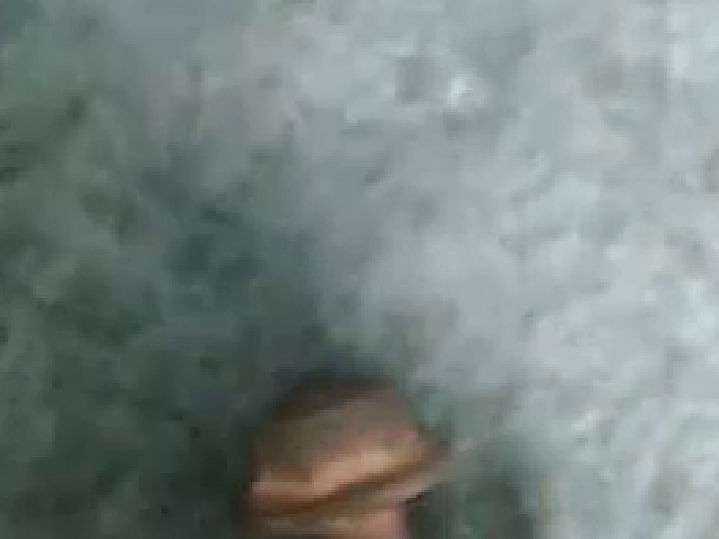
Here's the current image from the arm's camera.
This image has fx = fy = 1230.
| d(the point at [15, 513], the copper bolt at [370, 532]) | 3.3 centimeters |
| sensor-to-copper bolt at [370, 532] distance | 10.9 centimeters |
| the point at [304, 499] distance from viewpoint | 10.5 centimeters |
| d(the point at [56, 198], the point at [703, 258]) | 6.0 centimeters |
| camera range to the point at [534, 192] | 11.5 centimeters |
| distance from camera to the point at [539, 23] | 11.5 centimeters |
